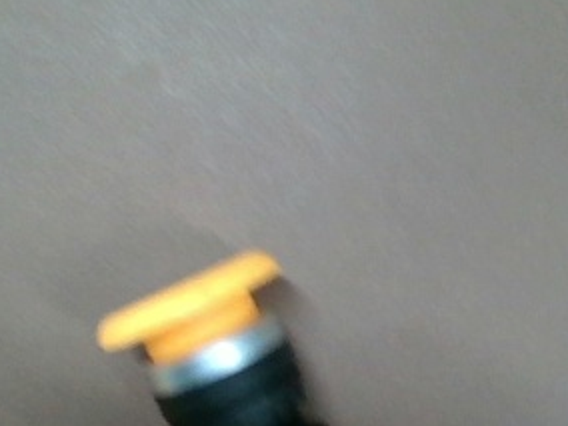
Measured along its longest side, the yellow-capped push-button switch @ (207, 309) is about 4 centimetres.
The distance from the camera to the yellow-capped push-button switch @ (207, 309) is 14 centimetres.
